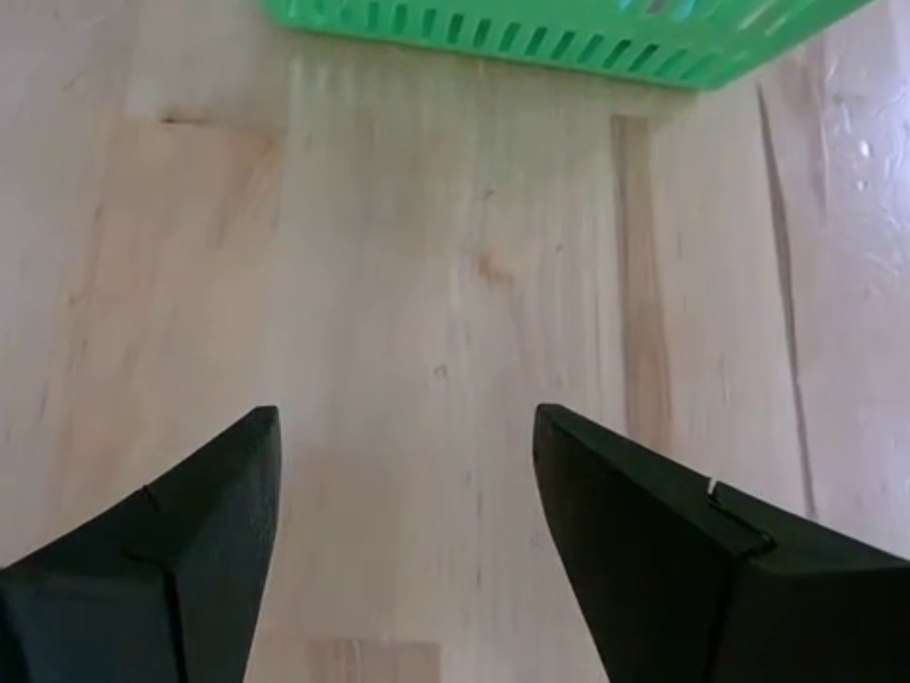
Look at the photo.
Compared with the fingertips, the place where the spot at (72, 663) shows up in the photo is lower.
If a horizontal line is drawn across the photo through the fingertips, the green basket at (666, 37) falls above it.
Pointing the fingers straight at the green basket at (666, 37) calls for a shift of 6.2 centimeters to the right and 7.1 centimeters up.
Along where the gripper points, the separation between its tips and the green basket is 6.9 centimeters.
